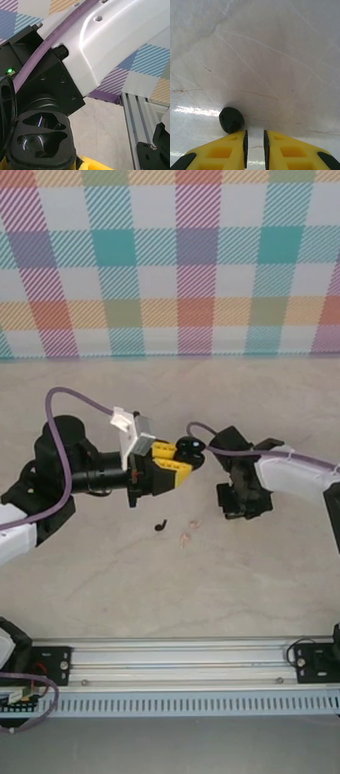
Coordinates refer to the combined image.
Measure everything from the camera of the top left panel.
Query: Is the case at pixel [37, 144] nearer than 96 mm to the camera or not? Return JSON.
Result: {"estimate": true}
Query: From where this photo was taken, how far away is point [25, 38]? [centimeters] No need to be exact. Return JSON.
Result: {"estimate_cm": 21}
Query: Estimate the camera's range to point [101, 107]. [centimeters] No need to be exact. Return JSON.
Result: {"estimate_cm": 69}
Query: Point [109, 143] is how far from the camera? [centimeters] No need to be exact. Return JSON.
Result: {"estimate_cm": 57}
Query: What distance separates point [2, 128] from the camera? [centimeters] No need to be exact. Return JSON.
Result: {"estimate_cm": 8}
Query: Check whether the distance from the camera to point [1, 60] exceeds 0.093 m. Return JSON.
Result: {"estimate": true}
